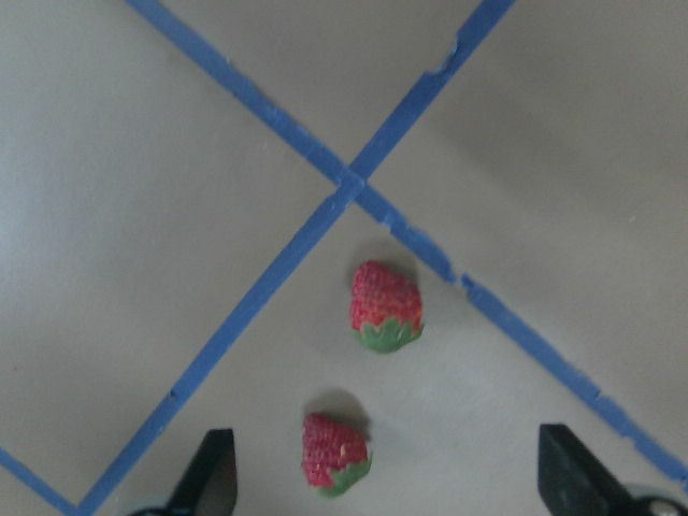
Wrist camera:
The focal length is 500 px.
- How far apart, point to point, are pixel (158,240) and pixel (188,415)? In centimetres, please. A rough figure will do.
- About 9 centimetres
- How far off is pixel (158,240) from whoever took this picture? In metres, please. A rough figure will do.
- About 0.23 metres
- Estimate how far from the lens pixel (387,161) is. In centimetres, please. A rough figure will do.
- About 21 centimetres
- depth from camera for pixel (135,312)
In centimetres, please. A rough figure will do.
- About 24 centimetres
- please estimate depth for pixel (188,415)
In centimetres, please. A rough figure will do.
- About 25 centimetres
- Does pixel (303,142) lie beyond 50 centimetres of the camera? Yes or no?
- No
